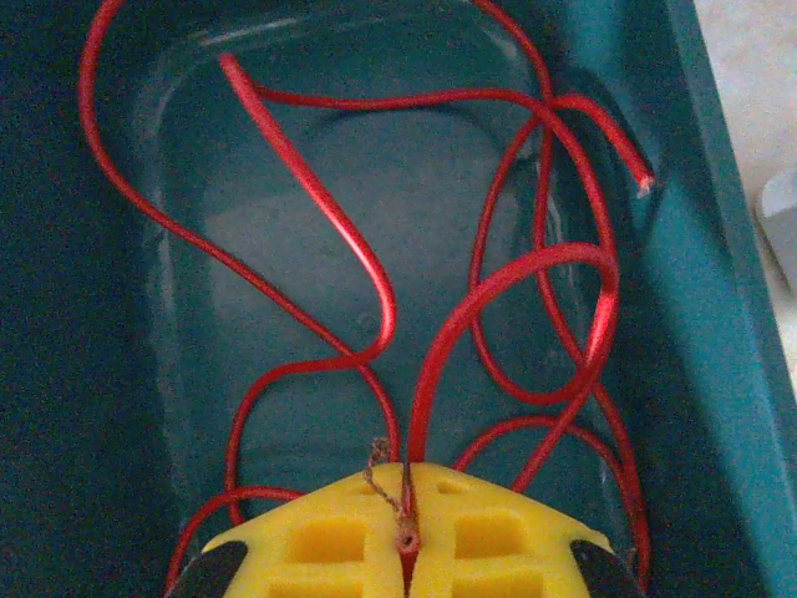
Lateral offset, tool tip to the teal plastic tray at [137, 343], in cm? Left 8.1cm
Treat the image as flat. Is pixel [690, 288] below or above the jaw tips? Above
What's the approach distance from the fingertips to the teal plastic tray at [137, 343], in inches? Approximately 2.4in
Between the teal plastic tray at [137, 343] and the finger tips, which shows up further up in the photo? The teal plastic tray at [137, 343]
